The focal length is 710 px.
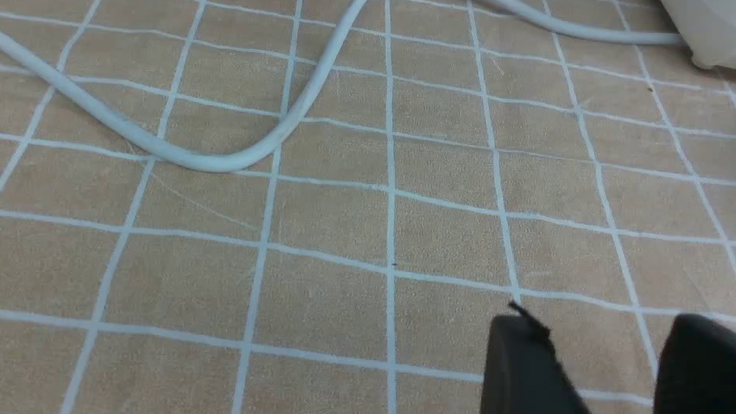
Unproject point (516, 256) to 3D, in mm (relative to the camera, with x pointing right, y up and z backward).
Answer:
(58, -19, -283)

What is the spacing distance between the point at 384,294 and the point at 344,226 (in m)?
0.033

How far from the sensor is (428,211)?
0.289 m

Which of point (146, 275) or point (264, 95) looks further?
point (264, 95)

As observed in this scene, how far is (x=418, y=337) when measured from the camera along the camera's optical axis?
0.808 ft

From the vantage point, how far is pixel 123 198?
0.842ft

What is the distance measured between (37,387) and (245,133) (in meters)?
0.132

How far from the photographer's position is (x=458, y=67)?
14.32 inches

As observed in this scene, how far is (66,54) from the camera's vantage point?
30.1cm

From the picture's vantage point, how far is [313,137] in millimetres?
302

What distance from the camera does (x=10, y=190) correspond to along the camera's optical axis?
0.247 meters

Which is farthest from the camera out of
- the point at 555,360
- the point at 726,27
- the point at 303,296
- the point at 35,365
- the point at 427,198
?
the point at 726,27

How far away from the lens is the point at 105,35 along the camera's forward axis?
1.034ft

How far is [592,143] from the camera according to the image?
344 mm

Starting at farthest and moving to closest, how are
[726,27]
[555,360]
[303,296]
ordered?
[726,27], [303,296], [555,360]

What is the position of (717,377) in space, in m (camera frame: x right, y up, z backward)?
(0.050, -0.024, -0.106)

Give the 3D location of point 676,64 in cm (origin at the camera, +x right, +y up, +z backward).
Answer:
(17.4, 8.1, -41.1)

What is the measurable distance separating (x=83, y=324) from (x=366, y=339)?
9.1cm

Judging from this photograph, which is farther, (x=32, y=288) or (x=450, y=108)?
(x=450, y=108)

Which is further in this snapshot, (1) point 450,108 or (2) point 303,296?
(1) point 450,108

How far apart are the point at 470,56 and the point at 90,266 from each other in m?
0.225

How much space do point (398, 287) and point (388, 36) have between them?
16.0 centimetres

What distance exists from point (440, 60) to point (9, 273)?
9.00 inches
